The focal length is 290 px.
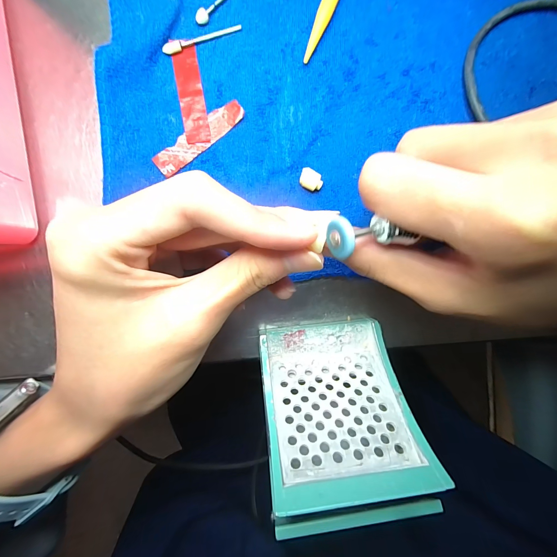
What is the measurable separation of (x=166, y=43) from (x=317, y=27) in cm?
8.6

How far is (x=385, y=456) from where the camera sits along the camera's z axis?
134 millimetres

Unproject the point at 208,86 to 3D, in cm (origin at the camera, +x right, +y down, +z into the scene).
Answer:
(-4.1, -11.2, 16.7)

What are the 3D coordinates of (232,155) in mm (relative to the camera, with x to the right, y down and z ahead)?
(-28, -73, 171)

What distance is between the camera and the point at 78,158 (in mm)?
165

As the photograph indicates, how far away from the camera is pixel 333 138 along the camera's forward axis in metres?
0.175

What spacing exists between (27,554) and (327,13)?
0.402m

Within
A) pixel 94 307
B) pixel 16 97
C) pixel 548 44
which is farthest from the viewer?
pixel 548 44

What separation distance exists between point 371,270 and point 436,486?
0.091 meters

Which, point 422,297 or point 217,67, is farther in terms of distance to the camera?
point 217,67

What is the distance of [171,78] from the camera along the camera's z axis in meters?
0.165

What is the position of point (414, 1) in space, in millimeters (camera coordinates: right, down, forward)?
(83, -170, 177)

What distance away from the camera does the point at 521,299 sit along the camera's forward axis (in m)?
0.102

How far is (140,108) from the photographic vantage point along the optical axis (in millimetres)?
165

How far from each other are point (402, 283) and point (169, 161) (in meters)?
0.143

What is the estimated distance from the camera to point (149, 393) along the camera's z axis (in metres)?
0.118

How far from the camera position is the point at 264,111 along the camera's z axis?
171 mm

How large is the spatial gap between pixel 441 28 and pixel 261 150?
0.450 ft

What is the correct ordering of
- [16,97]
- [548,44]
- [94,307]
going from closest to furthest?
[94,307] < [16,97] < [548,44]

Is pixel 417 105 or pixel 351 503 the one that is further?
pixel 417 105

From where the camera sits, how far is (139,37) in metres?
0.154

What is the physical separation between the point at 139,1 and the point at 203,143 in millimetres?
86

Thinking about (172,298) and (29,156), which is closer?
(172,298)
